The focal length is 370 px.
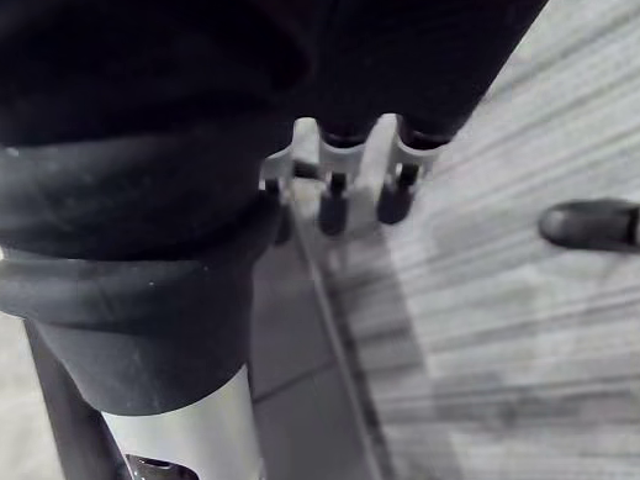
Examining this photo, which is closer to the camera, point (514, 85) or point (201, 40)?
point (201, 40)

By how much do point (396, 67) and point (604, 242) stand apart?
571 millimetres

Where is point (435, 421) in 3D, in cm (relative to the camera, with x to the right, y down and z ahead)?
(22.2, 34.6, 68.5)

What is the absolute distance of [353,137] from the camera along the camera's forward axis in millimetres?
143

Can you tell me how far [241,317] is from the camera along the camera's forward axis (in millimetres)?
73

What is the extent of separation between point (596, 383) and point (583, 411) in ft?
0.165

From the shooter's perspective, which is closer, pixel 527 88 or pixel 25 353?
pixel 25 353

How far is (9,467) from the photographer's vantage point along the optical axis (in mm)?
249

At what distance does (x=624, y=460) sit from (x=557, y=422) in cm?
9.3

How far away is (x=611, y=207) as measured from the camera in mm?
508

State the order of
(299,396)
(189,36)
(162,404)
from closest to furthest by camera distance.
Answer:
(189,36)
(162,404)
(299,396)

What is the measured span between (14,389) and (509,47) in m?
0.370

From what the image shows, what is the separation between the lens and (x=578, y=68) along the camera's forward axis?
1.735 ft

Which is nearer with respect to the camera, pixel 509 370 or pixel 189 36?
pixel 189 36

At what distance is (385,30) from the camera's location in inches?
2.57

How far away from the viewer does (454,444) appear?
0.668 m

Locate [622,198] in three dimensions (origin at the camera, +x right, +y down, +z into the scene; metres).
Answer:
(0.398, -0.054, 0.505)

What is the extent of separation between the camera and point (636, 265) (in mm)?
501

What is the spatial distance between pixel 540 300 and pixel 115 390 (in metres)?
0.632

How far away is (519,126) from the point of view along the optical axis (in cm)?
57.1

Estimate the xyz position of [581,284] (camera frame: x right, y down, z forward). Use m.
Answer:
(0.374, 0.064, 0.537)

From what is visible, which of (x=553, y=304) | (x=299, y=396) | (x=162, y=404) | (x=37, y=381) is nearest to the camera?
(x=162, y=404)

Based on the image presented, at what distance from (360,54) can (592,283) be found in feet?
1.978
